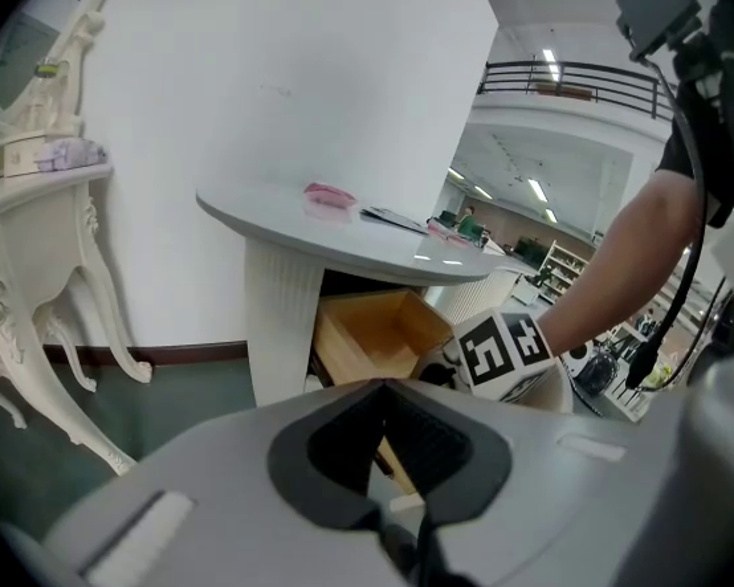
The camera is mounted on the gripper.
How far is the spot at (527, 232) from the spot at (485, 166), in metres? Just the number.
Answer:
2.18
depth check: the spot at (365, 221) vs the spot at (485, 166), which is farther
Answer:
spot at (485, 166)
Does the camera see the spot at (474, 119) from a shorter distance than the spot at (277, 300)?
Answer:
no
I need the actual distance from the spot at (474, 119) to the spot at (543, 289), not the on-screen one. Give it in metres. Just the number.
Answer:
4.91
Is the spot at (379, 220) or the spot at (543, 289) the nearer one?
Answer:
spot at (379, 220)
How much distance lies between the spot at (277, 300) and the spot at (379, 220), point to point, in metres? Just the number.
Answer:
0.21
